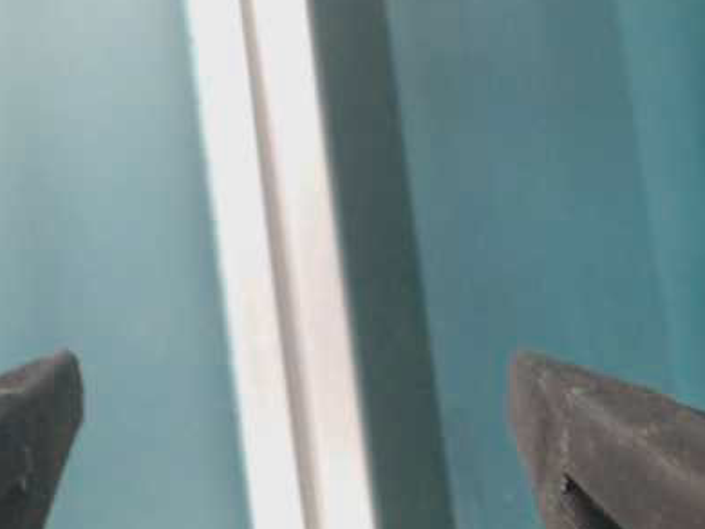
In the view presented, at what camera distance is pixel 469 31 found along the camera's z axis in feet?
1.168

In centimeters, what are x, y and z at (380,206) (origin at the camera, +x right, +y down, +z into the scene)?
(0.8, -1.7, 35.1)

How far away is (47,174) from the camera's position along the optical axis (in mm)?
353

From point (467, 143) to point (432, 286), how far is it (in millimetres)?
44

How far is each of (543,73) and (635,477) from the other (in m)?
0.253

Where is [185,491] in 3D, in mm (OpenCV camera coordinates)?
(-49, 67, 343)

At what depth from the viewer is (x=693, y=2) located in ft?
1.169

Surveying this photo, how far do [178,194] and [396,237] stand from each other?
0.067 meters

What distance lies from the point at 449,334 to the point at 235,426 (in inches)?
2.70

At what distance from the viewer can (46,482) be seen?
5.75 inches

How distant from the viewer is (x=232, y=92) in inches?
12.67

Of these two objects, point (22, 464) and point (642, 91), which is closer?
point (22, 464)

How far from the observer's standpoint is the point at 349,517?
1.007ft

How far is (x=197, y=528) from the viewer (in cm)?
34.2

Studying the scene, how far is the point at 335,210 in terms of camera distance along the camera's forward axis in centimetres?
35.1

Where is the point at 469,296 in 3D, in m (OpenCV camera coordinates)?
(0.034, 0.010, 0.348)

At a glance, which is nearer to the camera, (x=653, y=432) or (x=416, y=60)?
(x=653, y=432)

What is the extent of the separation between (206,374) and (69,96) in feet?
0.309

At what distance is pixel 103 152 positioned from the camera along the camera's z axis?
0.353 metres

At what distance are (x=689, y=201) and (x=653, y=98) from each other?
0.032 meters
